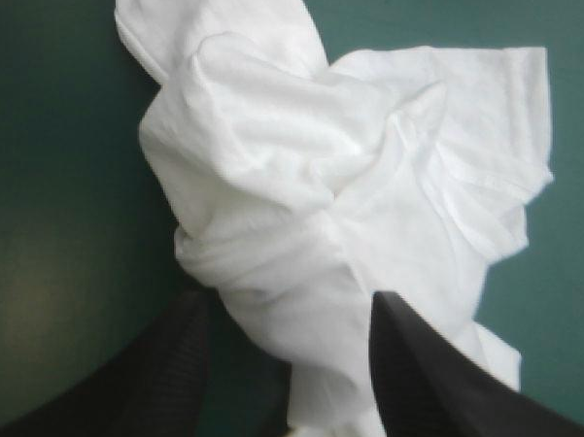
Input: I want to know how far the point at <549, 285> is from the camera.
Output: It's about 21.7 cm away.
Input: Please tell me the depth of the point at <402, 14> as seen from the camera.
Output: Maybe 22.1 cm.
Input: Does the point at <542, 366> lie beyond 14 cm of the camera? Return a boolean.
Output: true
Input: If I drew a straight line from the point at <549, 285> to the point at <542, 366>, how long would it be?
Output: Best guess: 3.5 cm.
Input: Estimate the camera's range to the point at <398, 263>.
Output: 15.6 cm or so.
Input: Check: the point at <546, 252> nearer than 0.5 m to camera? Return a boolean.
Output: true
